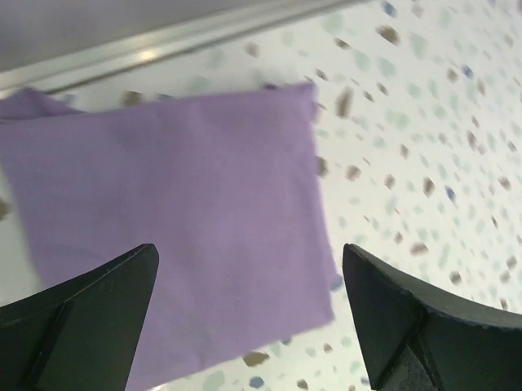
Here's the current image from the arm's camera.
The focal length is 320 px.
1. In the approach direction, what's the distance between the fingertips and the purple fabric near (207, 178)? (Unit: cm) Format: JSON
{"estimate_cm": 10.5}
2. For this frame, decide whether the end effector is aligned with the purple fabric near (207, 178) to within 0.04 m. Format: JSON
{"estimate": false}
